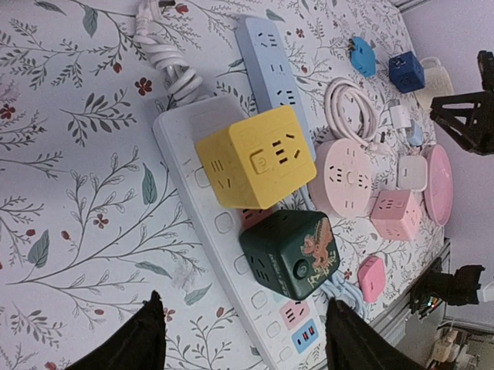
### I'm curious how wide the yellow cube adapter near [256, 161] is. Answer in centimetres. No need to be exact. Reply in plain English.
The yellow cube adapter near [256, 161] has a width of 8 centimetres.

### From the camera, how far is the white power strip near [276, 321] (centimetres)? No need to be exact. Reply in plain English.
The white power strip near [276, 321] sits 24 centimetres from the camera.

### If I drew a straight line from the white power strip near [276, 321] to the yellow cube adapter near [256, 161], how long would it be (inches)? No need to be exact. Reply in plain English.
From the white power strip near [276, 321] to the yellow cube adapter near [256, 161] it is 7 inches.

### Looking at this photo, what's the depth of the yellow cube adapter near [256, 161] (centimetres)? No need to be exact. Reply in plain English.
Seen from the camera, the yellow cube adapter near [256, 161] lies at a depth of 16 centimetres.

